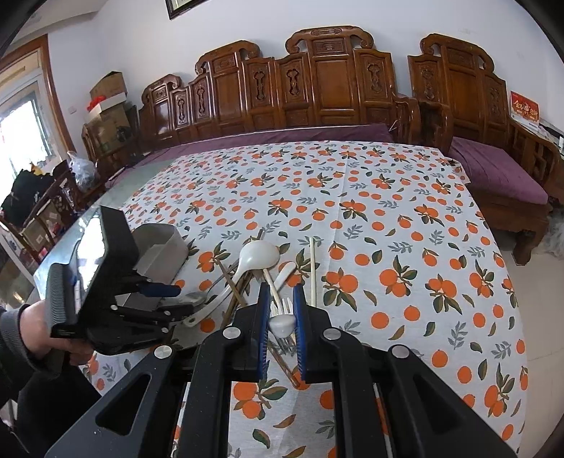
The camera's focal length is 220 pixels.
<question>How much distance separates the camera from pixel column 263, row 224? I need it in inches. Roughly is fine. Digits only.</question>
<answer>15</answer>
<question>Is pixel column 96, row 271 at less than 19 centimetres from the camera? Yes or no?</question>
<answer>Yes</answer>
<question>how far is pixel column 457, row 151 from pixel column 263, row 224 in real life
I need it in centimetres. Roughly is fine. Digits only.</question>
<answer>90</answer>
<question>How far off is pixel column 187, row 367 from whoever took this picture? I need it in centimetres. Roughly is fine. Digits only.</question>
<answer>6</answer>
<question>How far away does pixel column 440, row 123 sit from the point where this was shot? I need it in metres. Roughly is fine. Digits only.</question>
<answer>0.61</answer>
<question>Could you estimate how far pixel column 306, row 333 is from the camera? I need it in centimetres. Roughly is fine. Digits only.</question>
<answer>8</answer>
